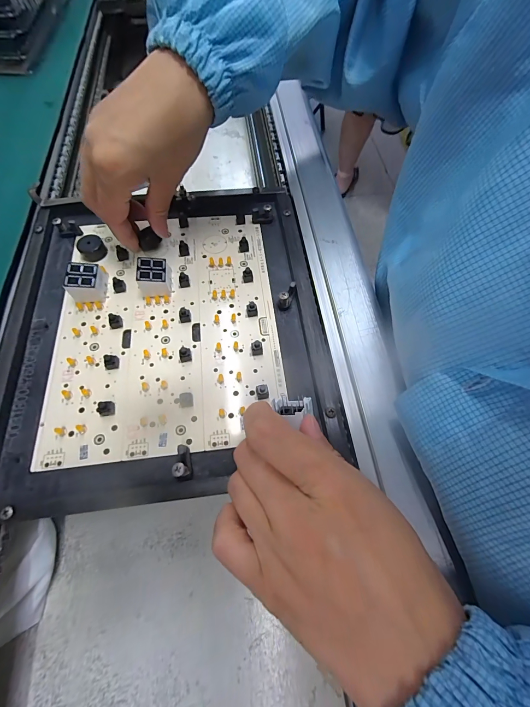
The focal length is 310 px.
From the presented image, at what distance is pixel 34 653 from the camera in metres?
0.237

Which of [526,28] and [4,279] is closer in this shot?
[526,28]

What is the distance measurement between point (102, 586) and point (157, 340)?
0.693ft

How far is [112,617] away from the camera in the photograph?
247mm

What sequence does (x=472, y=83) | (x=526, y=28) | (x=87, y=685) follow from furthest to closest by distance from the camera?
(x=87, y=685) → (x=472, y=83) → (x=526, y=28)

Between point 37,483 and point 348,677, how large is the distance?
0.192 metres

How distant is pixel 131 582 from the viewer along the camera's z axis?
0.256 m

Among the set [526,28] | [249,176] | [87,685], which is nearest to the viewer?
[526,28]

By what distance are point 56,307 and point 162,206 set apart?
117mm

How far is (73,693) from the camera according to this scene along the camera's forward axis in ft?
0.746

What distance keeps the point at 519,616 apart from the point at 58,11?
80.4cm

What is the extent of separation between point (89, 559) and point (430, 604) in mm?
273

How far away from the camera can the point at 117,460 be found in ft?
0.647

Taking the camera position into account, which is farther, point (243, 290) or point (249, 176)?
point (249, 176)

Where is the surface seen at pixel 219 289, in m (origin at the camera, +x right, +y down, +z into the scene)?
(-0.038, -0.054, 0.258)

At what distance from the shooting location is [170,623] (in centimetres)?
24.6

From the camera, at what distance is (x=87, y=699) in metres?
0.226

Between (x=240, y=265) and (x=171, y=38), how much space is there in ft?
0.468

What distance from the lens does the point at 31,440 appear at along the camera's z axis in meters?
0.201

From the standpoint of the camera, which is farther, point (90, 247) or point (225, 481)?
point (90, 247)

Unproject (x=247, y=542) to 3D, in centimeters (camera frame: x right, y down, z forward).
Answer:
(-0.8, 8.5, 13.9)

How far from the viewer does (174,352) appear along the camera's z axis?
231 millimetres

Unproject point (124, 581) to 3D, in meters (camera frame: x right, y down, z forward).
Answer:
(-0.117, 0.191, 0.257)
